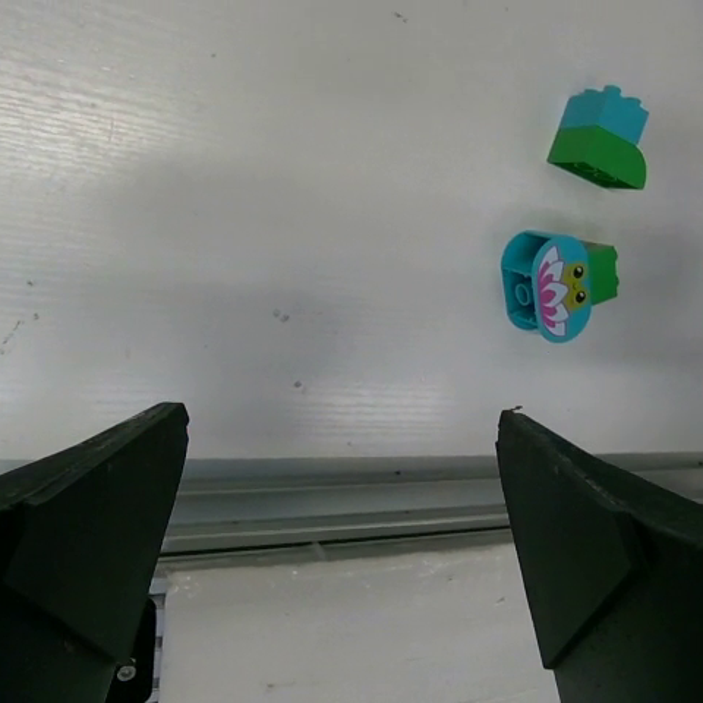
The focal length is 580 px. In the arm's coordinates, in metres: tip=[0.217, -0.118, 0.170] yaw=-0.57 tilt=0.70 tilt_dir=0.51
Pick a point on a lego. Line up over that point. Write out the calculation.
Lego: pixel (555, 274)
Where the gripper would land: (234, 308)
Error right in the picture ≈ 0.173 m
Error up in the picture ≈ 0.014 m
Picture right, in the arm's axes = (cos(yaw), sin(yaw)) = (cos(-0.57), sin(-0.57)) = (0.842, -0.540)
Picture up, in the arm's axes = (-sin(yaw), cos(yaw)) = (0.540, 0.842)
Move = error right × picture right + error up × picture up = 0.173 × (0.842, -0.540) + 0.014 × (0.540, 0.842) = (0.153, -0.082) m
Goal = tip + move = (0.217, -0.118) + (0.153, -0.082) = (0.370, -0.200) m
Distance to move = √(0.153² + (-0.082)²) = 0.174 m
Lined up already (within 0.02 m)? 0.174 ≥ 0.02, so no
